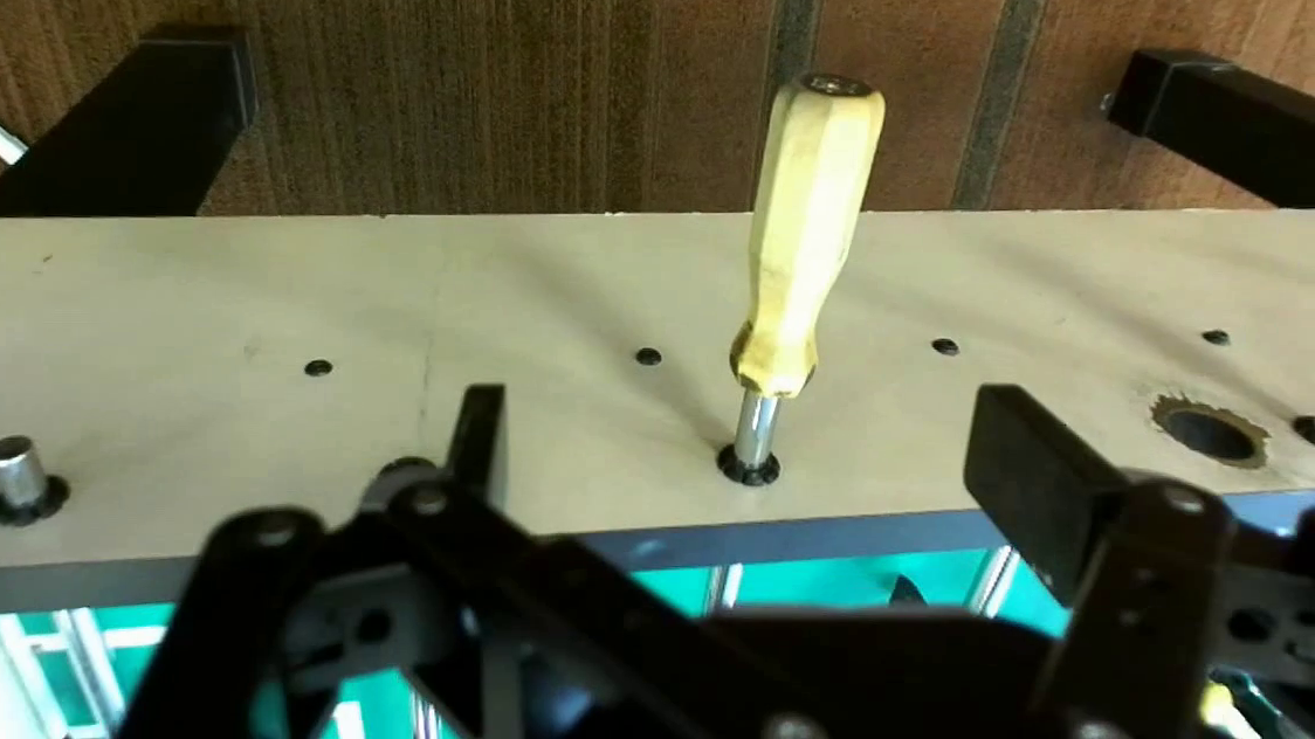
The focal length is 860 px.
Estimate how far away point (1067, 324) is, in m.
0.486
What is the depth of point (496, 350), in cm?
43.9
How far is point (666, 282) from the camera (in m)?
0.504
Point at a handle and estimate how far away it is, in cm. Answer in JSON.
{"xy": [830, 109], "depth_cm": 27.3}
